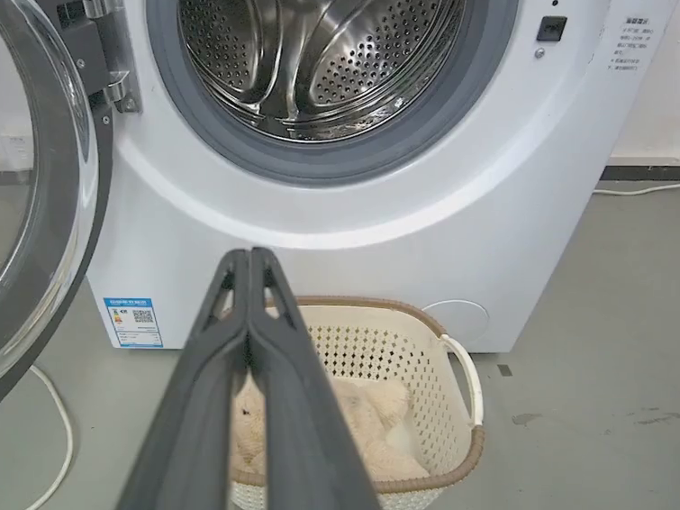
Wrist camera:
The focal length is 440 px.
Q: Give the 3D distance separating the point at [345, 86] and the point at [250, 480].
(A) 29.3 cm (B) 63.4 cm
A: (B) 63.4 cm
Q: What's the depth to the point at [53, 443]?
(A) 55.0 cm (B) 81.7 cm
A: (A) 55.0 cm
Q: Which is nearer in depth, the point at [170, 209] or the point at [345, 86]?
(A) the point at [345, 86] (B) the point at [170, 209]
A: (B) the point at [170, 209]
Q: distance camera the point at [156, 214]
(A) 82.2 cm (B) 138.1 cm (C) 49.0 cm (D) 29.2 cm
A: (C) 49.0 cm
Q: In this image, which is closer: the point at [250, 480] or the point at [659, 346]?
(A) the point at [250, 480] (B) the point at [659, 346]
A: (A) the point at [250, 480]
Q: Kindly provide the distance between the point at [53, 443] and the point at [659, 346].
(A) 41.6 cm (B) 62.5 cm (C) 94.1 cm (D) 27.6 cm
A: (C) 94.1 cm
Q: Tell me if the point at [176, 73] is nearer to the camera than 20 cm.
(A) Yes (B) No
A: (B) No
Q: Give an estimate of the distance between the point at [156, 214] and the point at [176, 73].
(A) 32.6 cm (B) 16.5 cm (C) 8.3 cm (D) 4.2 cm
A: (B) 16.5 cm
